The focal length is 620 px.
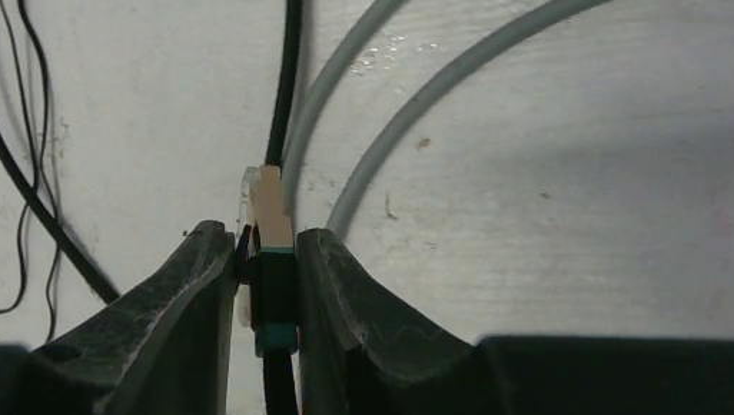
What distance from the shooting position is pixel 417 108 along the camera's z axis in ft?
0.71

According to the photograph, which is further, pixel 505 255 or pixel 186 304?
pixel 505 255

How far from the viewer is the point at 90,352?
0.230 feet

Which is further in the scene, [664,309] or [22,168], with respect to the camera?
[22,168]

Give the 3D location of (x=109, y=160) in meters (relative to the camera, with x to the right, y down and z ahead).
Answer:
(-0.126, -0.022, 0.289)

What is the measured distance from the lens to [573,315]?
8.48 inches

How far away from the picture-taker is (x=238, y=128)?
0.825 ft

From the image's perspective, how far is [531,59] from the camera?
0.20 m

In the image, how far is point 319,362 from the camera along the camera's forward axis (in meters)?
0.07

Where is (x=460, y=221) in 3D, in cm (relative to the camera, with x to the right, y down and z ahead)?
(3.1, 0.4, 22.3)

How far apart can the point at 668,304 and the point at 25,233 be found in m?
0.32

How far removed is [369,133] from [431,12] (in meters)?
0.05

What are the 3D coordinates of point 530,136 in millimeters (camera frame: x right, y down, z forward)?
(51, -23, 205)

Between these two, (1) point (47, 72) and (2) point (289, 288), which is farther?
(1) point (47, 72)

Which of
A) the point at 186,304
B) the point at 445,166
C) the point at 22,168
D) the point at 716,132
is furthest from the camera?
the point at 22,168

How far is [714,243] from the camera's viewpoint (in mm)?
192

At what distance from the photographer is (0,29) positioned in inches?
11.78

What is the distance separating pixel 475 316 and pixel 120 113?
0.591 ft

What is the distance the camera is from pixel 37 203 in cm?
31.6

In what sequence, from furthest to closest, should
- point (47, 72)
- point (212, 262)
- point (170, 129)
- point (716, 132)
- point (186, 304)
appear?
1. point (47, 72)
2. point (170, 129)
3. point (716, 132)
4. point (212, 262)
5. point (186, 304)

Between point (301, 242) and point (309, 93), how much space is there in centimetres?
11.8

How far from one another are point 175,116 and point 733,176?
0.20m

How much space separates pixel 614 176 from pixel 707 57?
41mm
